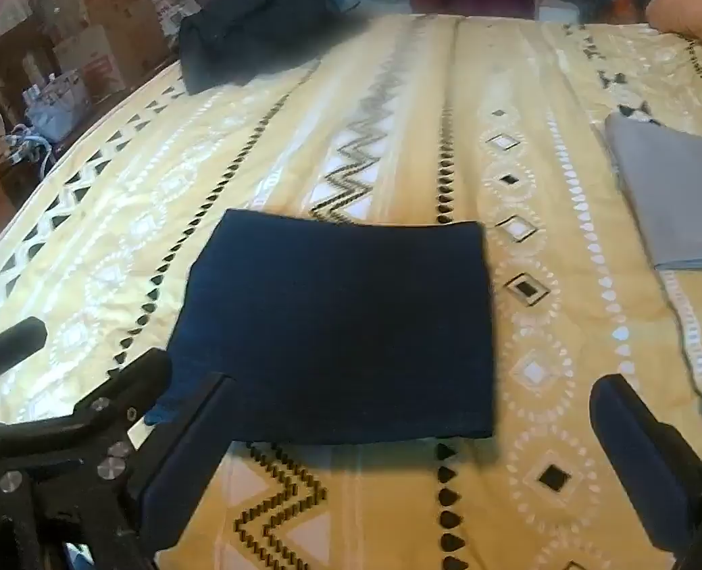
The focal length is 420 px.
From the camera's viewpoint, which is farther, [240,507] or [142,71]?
[142,71]

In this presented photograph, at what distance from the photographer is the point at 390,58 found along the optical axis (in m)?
0.887

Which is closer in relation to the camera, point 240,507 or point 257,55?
point 240,507

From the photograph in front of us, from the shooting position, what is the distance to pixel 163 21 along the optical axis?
1.749 m

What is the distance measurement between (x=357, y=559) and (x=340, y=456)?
0.281 ft

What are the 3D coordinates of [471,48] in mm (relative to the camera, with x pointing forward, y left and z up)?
(890, -286, 594)

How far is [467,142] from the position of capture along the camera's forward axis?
593mm

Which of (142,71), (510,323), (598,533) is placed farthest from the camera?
(142,71)

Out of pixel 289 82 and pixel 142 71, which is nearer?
pixel 289 82

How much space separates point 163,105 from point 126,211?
422 mm

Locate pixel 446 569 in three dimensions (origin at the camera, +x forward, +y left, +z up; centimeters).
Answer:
(24.2, -6.1, -20.5)

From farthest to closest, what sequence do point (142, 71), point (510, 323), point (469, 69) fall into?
point (142, 71), point (469, 69), point (510, 323)

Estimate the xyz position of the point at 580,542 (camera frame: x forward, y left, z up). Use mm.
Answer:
(231, -162, -196)

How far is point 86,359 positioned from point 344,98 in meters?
0.634

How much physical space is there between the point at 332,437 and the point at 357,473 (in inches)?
1.61

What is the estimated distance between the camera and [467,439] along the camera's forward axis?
1.011ft

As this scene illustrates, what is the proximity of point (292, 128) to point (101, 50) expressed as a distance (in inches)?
57.90

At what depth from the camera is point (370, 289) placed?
37.3 centimetres

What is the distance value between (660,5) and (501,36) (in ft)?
1.912

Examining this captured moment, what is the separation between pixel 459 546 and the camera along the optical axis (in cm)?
25.2

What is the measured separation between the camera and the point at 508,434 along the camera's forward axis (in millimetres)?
304

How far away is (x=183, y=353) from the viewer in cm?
35.8

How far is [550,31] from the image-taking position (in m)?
0.994
